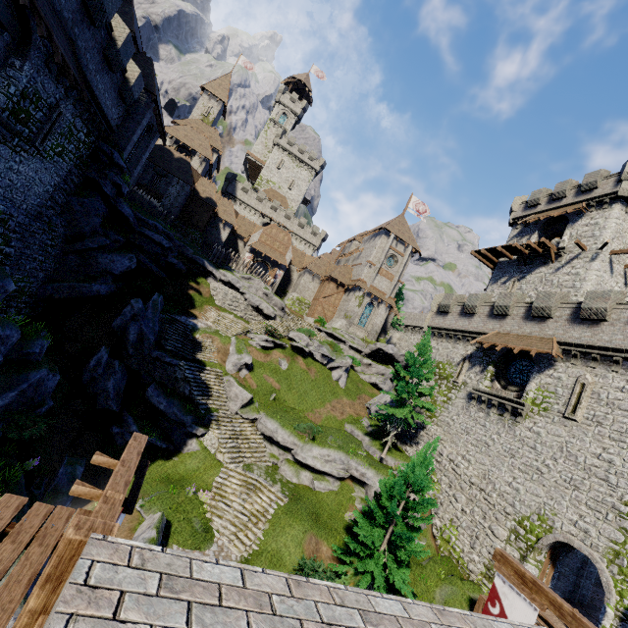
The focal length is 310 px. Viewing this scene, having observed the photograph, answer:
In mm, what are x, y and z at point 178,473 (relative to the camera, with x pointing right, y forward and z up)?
(-7939, 18344, -9315)

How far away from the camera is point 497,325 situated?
79.5ft

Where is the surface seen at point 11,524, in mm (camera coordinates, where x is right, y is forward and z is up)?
(-3129, 3246, -2176)

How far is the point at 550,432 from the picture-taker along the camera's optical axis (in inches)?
718

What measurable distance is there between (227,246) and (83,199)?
82.0ft

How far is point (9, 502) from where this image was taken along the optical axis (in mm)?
3391

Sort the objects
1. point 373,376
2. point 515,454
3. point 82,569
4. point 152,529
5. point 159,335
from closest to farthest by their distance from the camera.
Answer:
point 82,569 → point 152,529 → point 515,454 → point 159,335 → point 373,376

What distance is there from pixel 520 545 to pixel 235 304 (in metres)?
30.2

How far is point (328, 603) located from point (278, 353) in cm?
2798

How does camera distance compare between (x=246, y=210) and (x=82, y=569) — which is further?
(x=246, y=210)

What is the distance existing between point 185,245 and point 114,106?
14.2 meters

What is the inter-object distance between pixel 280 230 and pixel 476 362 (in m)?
31.2

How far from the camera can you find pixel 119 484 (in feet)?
13.4

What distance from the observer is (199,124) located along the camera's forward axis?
44625 mm

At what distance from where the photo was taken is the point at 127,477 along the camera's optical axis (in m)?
4.30

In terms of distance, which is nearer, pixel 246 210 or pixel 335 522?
pixel 335 522

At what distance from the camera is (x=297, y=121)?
229 feet

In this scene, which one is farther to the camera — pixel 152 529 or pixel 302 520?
pixel 302 520

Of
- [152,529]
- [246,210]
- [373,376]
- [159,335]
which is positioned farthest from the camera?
[246,210]

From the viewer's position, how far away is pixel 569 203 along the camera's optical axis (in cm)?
2995

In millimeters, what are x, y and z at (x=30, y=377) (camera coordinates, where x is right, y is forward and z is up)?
(-13002, 14422, -2907)

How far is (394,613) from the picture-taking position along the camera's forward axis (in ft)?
10.4

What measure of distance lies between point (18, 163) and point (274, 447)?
21.5 m
